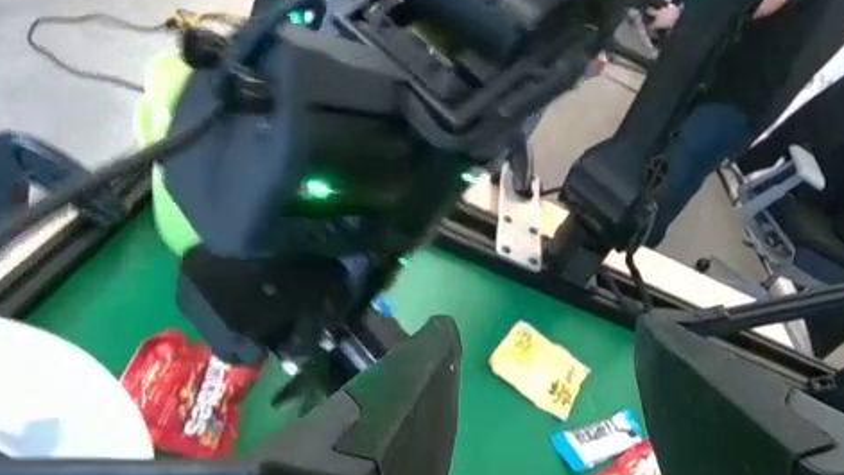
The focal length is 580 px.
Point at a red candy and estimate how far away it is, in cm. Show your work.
Location: (185, 388)
Edge pixels: (127, 370), (239, 422)
Size in the image = sqrt((239 - 127)**2 + (422 - 370)**2) = 123 px
Physical size ~ 7.1 cm
Distance = focal length * physical size / size in the image = 580 * 7.1 / 123 = 33.5 cm
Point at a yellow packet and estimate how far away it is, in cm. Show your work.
Location: (536, 364)
Edge pixels: (504, 341), (576, 397)
Size in the image = sqrt((576 - 504)**2 + (397 - 341)**2) = 91 px
Physical size ~ 7.7 cm
Distance = focal length * physical size / size in the image = 580 * 7.7 / 91 = 49.1 cm
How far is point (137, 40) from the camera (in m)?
2.131
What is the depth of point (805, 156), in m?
2.052
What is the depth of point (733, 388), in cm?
7.5
